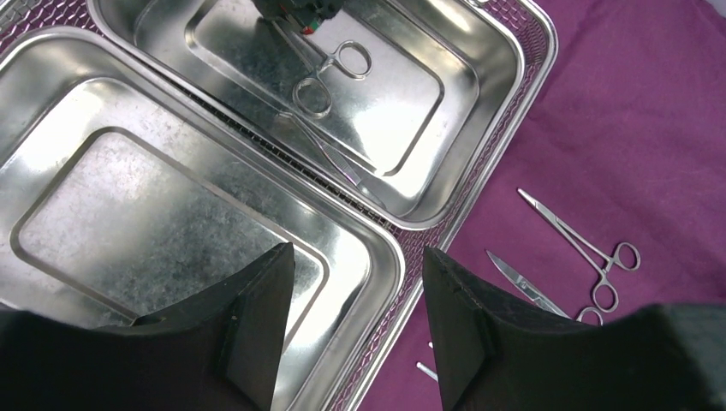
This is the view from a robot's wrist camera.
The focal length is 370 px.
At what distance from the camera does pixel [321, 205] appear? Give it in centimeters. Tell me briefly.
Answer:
The camera is separated from pixel [321, 205] by 25.4 cm.
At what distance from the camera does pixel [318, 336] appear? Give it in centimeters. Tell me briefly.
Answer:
The camera is separated from pixel [318, 336] by 25.7 cm.
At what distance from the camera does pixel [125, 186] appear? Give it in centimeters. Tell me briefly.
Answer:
The camera is separated from pixel [125, 186] by 22.9 cm.
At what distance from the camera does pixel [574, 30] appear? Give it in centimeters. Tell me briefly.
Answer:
The camera is separated from pixel [574, 30] by 33.3 cm.
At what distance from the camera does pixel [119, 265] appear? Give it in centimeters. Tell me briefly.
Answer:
The camera is separated from pixel [119, 265] by 22.6 cm.
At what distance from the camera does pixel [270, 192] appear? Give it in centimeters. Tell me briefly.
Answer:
The camera is separated from pixel [270, 192] by 25.3 cm.
